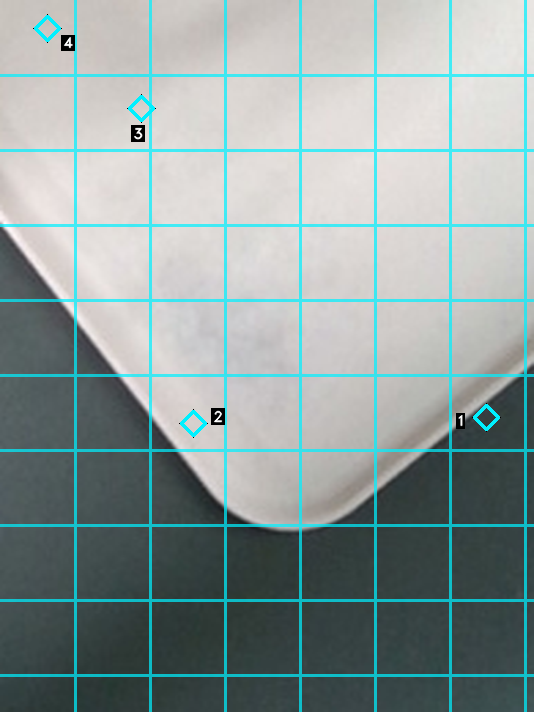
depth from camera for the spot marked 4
36.4 centimeters.

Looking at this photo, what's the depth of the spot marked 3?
36.6 centimeters.

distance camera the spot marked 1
37.3 centimeters.

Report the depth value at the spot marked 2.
37.1 centimeters.

